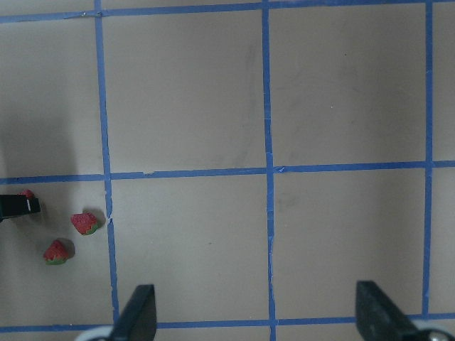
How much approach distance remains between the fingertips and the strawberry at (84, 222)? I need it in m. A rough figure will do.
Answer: ~0.31 metres
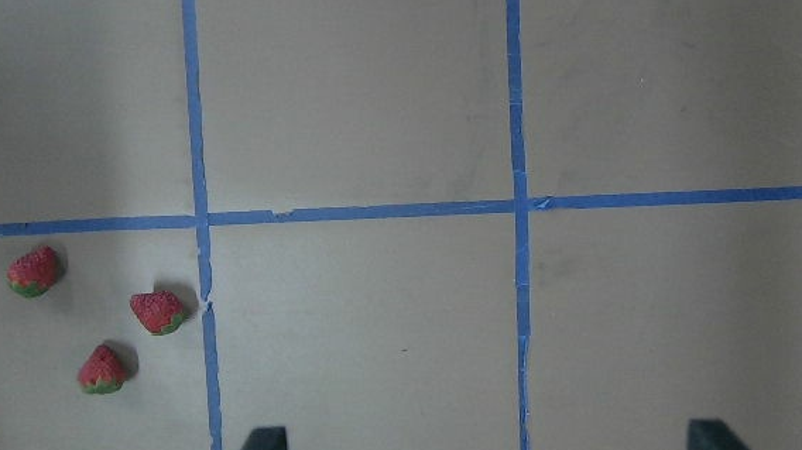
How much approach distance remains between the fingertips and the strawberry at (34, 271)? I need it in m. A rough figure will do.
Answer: ~0.32 metres
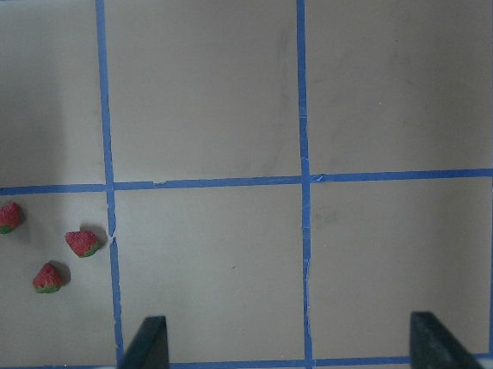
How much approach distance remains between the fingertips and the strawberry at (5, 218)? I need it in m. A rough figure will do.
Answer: ~0.32 metres
